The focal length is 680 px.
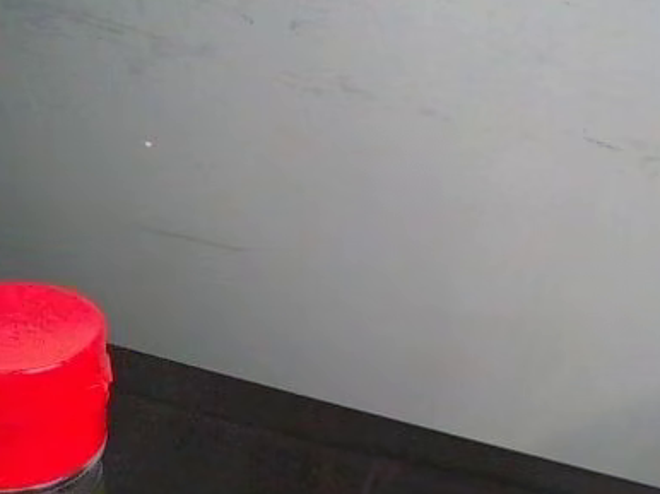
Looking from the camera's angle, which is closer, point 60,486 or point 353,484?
point 60,486

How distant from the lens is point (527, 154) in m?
0.61

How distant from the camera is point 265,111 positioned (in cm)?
65.1

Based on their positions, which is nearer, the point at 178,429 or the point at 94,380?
the point at 94,380

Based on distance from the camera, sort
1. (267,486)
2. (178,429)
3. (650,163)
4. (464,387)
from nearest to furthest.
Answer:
(267,486) → (178,429) → (650,163) → (464,387)

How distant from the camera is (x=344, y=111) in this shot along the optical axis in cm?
63.5

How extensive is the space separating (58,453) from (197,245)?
0.62 meters

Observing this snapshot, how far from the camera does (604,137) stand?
0.59m

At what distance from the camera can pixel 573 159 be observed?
603mm

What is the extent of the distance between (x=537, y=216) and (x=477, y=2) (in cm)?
19.4

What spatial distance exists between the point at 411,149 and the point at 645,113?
0.20m

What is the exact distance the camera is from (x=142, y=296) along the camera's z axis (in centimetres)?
74.8

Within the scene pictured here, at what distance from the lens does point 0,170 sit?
73.0 cm

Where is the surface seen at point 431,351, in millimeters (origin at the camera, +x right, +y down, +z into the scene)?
(107, 110, 697)

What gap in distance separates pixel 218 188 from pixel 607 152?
36.9 centimetres

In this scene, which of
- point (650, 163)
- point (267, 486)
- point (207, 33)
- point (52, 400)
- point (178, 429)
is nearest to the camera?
point (52, 400)

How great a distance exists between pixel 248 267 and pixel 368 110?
205 millimetres

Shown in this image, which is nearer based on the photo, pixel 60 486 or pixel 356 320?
pixel 60 486

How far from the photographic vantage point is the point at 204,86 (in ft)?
2.15

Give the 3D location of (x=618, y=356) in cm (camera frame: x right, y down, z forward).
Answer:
(28.7, 10.9, 65.4)

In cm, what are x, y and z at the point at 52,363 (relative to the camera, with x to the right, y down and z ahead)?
(-4.0, 1.7, 9.6)

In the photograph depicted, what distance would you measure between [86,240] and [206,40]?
0.26 m

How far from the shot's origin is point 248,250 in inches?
27.66
